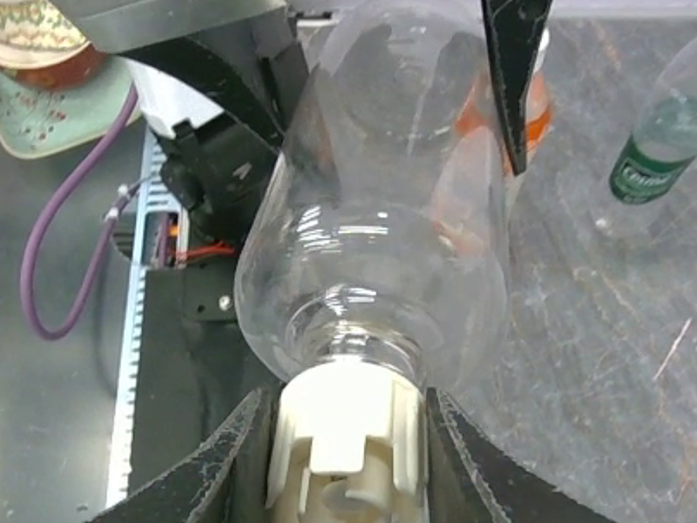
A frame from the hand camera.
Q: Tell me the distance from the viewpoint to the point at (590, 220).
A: 0.605 m.
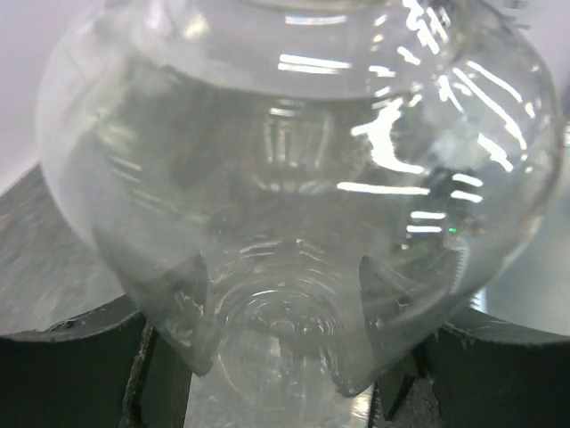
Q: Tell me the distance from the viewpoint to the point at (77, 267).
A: 0.535 m.
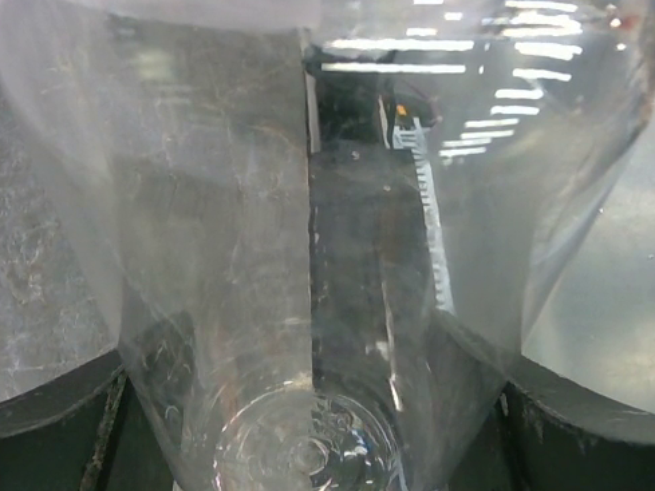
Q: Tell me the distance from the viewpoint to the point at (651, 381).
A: 0.459 m.
